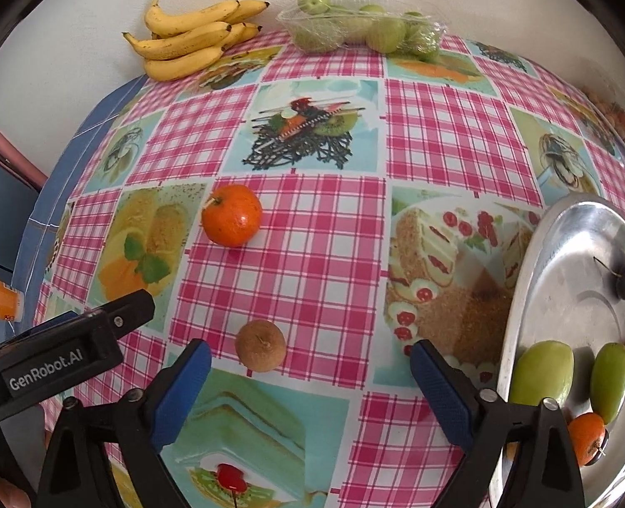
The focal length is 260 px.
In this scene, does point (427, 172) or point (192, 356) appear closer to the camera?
point (192, 356)

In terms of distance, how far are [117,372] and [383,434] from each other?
0.19 m

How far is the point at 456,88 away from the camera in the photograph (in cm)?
17.7

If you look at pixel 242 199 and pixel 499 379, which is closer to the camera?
pixel 499 379

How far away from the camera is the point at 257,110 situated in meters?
0.20

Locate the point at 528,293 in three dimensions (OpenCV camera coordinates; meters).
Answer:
(0.101, 0.016, 0.087)

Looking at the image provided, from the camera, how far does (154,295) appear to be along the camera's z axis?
0.506 ft

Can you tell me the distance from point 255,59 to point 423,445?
0.41 meters

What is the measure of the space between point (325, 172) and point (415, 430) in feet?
0.53

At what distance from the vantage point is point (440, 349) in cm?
11.3

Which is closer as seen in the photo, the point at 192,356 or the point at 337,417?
the point at 192,356

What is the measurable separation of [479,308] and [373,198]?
0.294ft

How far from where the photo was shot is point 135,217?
186mm

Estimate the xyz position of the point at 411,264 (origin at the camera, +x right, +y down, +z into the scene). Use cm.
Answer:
(5.4, 0.5, 13.3)

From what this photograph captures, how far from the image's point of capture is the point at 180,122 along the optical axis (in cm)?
22.4

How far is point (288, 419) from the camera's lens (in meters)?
0.11

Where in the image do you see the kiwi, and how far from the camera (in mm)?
(261, 345), 110 mm

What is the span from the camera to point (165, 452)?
4.33 inches
